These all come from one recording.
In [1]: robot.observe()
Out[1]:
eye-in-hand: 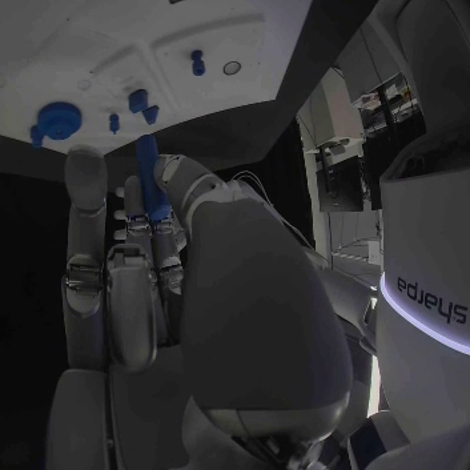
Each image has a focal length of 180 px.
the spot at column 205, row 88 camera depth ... 0.21 m
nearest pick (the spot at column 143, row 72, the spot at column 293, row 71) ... the spot at column 143, row 72
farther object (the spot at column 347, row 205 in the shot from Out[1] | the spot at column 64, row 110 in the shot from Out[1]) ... the spot at column 347, row 205 in the shot from Out[1]
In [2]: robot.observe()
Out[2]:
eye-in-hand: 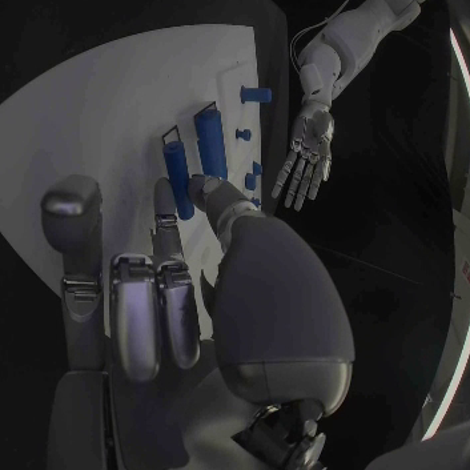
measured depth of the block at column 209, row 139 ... 0.15 m
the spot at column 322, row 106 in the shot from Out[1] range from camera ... 1.24 m
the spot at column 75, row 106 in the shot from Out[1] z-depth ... 0.14 m
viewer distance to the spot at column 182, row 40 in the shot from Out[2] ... 0.13 m
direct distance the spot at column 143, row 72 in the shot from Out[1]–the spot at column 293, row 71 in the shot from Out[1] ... 0.21 m
